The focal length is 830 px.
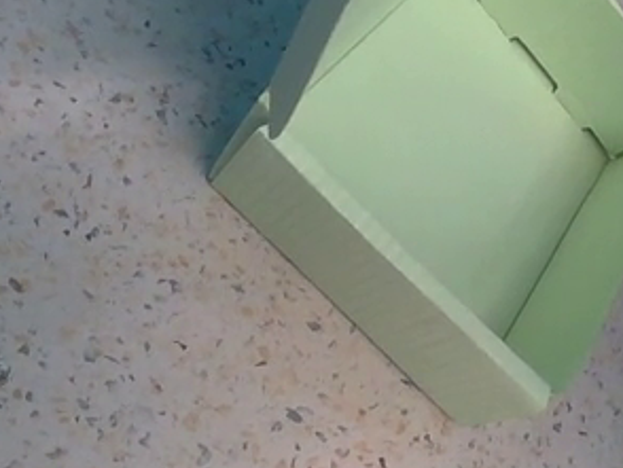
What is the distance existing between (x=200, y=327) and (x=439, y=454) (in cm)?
7.9

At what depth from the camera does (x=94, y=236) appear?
0.209 meters

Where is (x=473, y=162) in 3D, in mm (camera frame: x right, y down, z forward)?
(56, -25, 286)

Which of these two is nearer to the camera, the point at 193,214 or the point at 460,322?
the point at 460,322

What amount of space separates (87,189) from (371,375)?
89mm

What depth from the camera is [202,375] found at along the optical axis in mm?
208

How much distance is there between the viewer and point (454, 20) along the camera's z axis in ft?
1.010

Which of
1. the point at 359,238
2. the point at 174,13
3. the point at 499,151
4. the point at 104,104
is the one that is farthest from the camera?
the point at 499,151

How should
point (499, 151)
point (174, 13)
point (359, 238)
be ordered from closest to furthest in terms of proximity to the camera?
1. point (359, 238)
2. point (174, 13)
3. point (499, 151)

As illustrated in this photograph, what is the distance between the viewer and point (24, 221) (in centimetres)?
20.2

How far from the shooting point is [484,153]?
290 mm

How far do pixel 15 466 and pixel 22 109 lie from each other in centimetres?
8.5

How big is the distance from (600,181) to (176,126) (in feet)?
0.558

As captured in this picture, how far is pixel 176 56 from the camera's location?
241mm

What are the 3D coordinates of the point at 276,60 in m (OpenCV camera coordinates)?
(-0.009, -0.051, 0.258)

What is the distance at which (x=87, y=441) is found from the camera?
18.9 cm

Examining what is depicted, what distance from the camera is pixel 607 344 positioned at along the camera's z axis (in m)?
0.288

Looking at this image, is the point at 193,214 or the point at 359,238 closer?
the point at 359,238

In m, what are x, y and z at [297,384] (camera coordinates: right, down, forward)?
(-0.003, 0.040, 0.220)

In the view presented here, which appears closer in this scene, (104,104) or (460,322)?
(460,322)

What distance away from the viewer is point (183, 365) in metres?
0.207

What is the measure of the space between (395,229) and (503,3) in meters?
0.111

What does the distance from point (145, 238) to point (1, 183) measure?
34 mm
